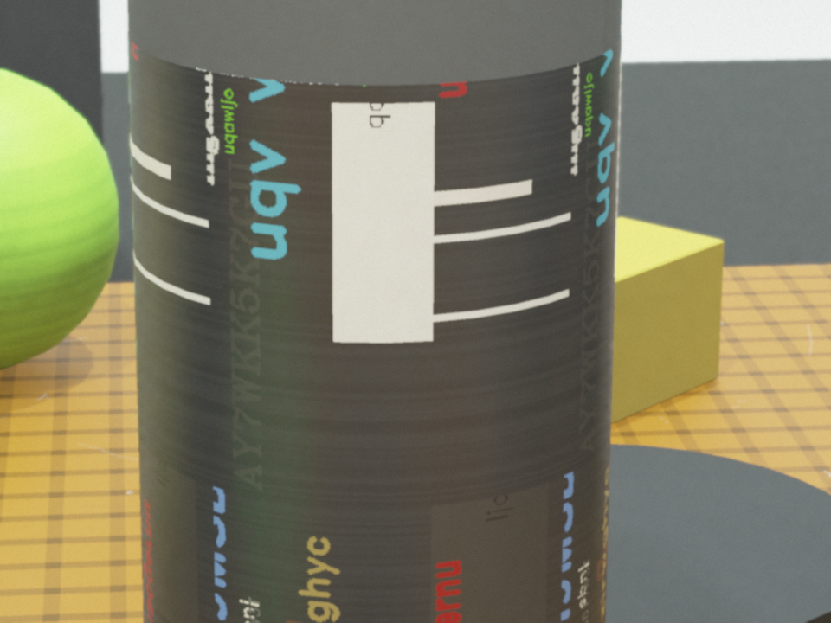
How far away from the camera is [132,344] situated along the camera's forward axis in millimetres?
625

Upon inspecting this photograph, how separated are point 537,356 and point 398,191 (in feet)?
0.106

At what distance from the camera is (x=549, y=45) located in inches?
14.10

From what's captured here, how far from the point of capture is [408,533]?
0.370 m

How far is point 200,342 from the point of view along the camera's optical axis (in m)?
0.371

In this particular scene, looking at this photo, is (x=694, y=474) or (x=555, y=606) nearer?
(x=555, y=606)

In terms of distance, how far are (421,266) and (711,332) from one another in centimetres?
24.8

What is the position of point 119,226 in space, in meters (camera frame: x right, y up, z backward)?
(-0.427, 0.123, -3.986)

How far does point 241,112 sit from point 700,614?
0.158 meters

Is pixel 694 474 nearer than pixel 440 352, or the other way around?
pixel 440 352

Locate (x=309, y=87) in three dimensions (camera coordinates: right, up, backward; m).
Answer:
(-0.014, 0.029, -0.352)

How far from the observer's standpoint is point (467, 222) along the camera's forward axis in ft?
1.177

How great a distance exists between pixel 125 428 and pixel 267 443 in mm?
208

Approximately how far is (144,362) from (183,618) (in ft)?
0.119

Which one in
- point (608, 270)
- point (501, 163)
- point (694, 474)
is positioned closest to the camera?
point (501, 163)

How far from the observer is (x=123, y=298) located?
2.160ft

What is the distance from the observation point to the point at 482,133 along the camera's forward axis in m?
0.356

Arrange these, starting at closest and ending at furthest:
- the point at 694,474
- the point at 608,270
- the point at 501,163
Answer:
the point at 501,163
the point at 608,270
the point at 694,474

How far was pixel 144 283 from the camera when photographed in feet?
1.248

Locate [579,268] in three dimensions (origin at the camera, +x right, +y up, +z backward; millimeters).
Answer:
(22, 6, -373)

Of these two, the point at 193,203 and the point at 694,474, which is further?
the point at 694,474

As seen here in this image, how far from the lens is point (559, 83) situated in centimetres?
36.1

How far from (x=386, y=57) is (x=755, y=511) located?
196 millimetres
